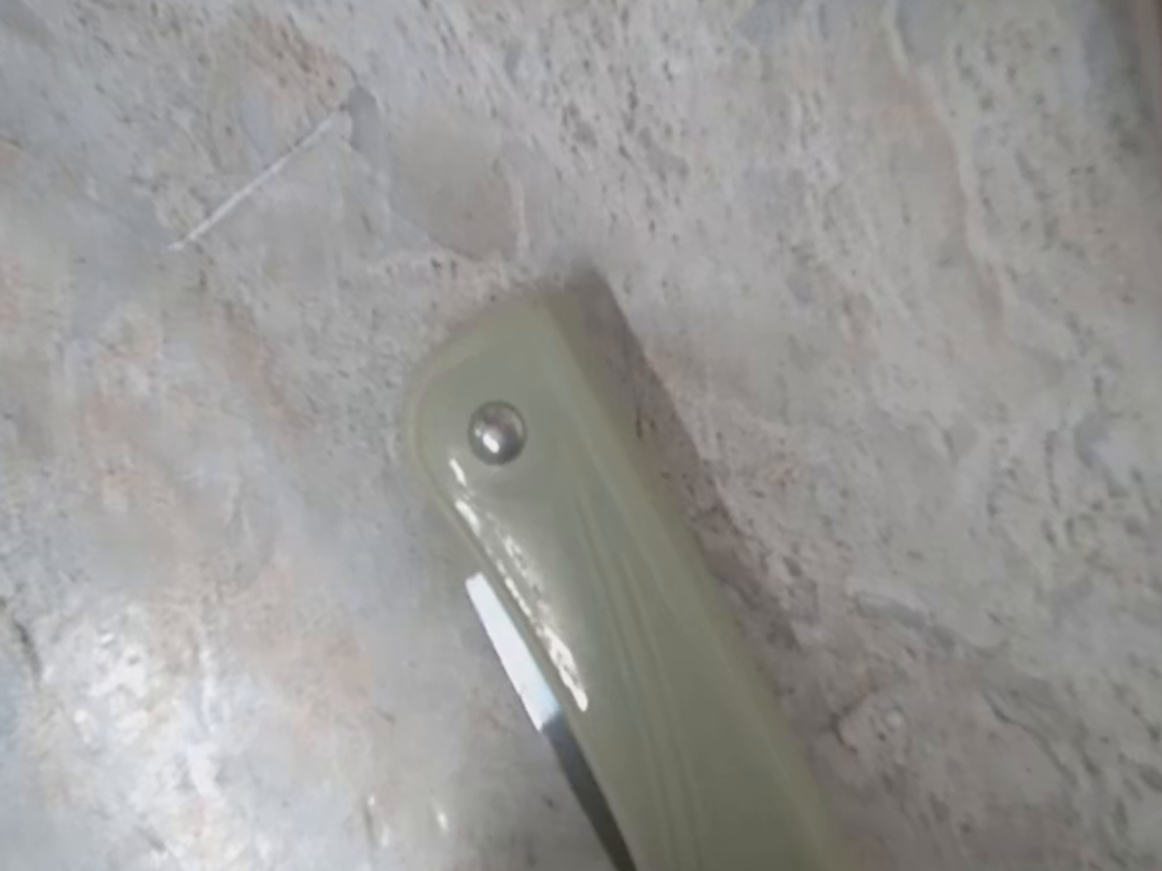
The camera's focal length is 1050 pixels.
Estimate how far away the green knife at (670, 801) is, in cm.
10.2
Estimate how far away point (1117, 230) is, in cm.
11.4
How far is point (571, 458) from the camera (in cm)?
10.5
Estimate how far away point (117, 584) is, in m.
0.122
